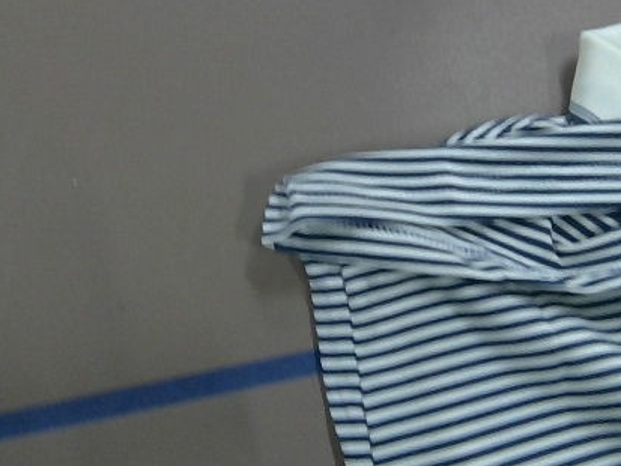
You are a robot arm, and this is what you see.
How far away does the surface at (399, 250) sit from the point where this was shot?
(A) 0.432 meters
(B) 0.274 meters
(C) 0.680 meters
B
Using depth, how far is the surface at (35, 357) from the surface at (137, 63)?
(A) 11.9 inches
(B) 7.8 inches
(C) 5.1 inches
C
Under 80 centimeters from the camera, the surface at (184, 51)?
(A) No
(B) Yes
B
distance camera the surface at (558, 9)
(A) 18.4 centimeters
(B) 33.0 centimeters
B
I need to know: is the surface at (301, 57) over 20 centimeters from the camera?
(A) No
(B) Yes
B
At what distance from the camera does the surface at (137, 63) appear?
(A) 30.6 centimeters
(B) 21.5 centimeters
A
